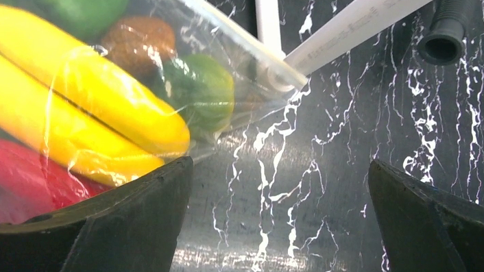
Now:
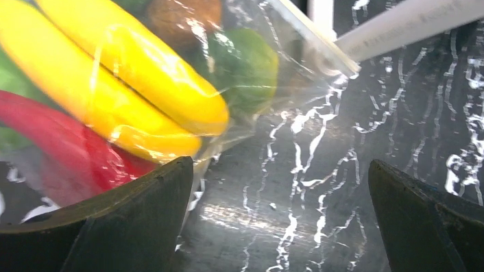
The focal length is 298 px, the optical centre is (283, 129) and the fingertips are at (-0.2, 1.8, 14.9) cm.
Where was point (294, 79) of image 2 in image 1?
[250, 96]
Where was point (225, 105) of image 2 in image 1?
[185, 124]
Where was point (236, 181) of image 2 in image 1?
[204, 203]
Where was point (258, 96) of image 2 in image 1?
[216, 113]
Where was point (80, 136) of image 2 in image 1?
[36, 164]
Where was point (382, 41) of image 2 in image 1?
[322, 52]
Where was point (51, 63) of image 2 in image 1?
[2, 93]
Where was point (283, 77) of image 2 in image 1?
[239, 94]
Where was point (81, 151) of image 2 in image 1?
[38, 178]
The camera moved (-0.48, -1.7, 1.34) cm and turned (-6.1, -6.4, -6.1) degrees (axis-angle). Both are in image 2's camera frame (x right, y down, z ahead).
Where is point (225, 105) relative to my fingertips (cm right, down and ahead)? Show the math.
In image 1: (185, 124)
Lens distortion: small
Without the rotation = (185, 124) rotated by (6.1, 6.4, 6.1) degrees = (223, 84)
Shift in y = 84 - 105 = -21 px
Pixels from centre = 84 - 129 = -45 px
Depth = (focal length * move down - pixels from centre * move ahead) / shift = (298 * (-1.7) - (-45) * 1.34) / (-21) = (-506.6 - (-60.3)) / (-21) = -446.3 / (-21) = 21.3 cm
Right of the camera = (x - centre x) * depth / focal length = (225 - 283) * 21.3 / 298 = -4.1 cm
Down from the camera = (y - centre y) * depth / focal length = (105 - 129) * 21.3 / 298 = -1.7 cm
From the fingertips = (right, down, depth) - fingertips = (-4.1, -1.7, 21.3) - (-0.2, 1.8, 14.9) = (-3.9, -3.5, 6.4) cm
Between the fingers? no
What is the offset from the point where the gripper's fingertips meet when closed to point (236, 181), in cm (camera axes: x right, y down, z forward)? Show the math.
In image 1: (204, 203)
Lens distortion: small
Without the rotation = (204, 203) rotated by (6.1, 6.4, 6.1) degrees = (234, 162)
Shift in y = 162 - 181 = -19 px
Pixels from centre = 162 - 129 = 33 px
Depth = (focal length * move down - pixels from centre * move ahead) / shift = (298 * (-1.7) - 33 * 1.34) / (-19) = (-506.6 - 44.22) / (-19) = -550.82 / (-19) = 29.0 cm
Right of the camera = (x - centre x) * depth / focal length = (236 - 283) * 29.0 / 298 = -4.6 cm
Down from the camera = (y - centre y) * depth / focal length = (181 - 129) * 29.0 / 298 = 5.1 cm
From the fingertips = (right, down, depth) - fingertips = (-4.6, 5.1, 29.0) - (-0.2, 1.8, 14.9) = (-4.4, 3.3, 14.1) cm
Between the fingers? no
